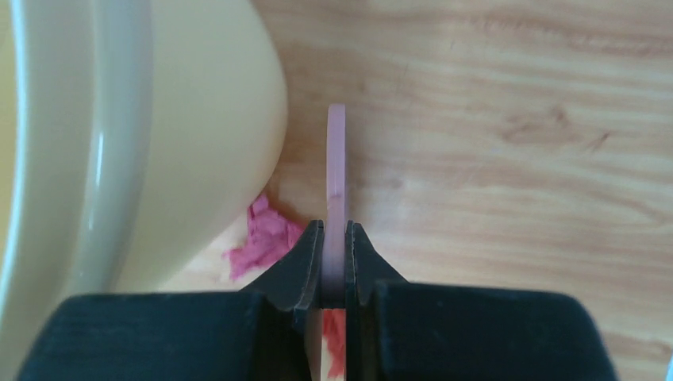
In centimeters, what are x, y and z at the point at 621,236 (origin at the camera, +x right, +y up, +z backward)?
(24.1, -4.0, -28.2)

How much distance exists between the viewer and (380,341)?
3.1 centimetres

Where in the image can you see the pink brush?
(337, 182)

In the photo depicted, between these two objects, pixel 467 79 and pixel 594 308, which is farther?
pixel 594 308

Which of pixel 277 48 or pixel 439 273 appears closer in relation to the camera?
pixel 277 48

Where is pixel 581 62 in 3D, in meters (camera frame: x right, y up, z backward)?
(0.193, 0.098, -0.262)

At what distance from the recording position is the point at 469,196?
0.931 feet

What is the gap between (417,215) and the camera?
0.289 meters

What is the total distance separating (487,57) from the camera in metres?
0.266

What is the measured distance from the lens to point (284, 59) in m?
0.275

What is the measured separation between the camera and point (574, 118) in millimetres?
269

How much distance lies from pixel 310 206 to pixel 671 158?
29.3cm

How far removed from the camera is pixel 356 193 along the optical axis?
28.9 centimetres

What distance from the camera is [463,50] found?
0.266 meters

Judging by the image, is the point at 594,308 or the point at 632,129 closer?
the point at 632,129

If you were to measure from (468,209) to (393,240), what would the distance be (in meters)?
0.068

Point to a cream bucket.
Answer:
(159, 142)

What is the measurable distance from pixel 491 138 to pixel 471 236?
84 mm

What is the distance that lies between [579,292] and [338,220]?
28.4 centimetres
